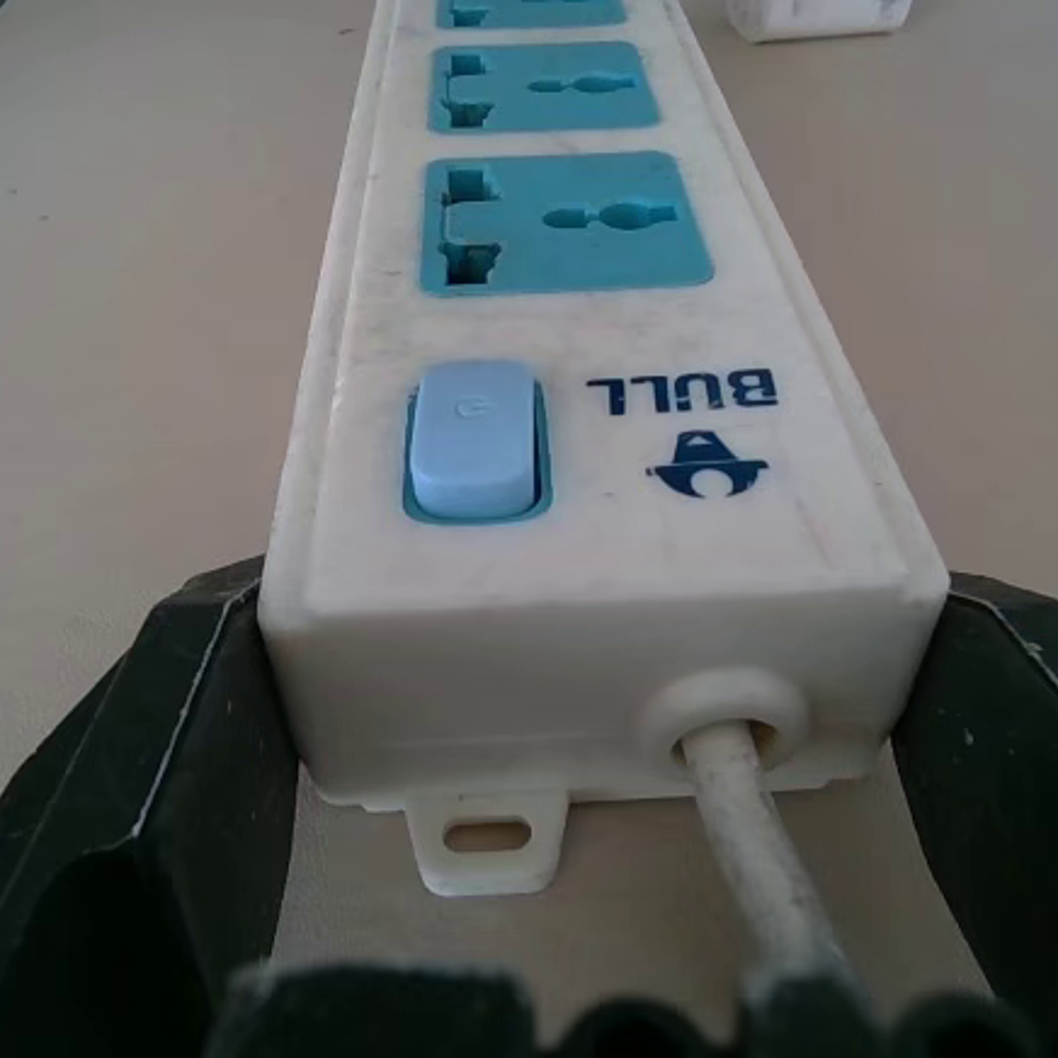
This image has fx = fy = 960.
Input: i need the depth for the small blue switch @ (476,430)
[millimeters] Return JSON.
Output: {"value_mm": 83}
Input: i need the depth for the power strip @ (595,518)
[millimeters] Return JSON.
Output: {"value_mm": 81}
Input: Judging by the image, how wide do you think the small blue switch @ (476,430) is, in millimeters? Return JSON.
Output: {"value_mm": 11}
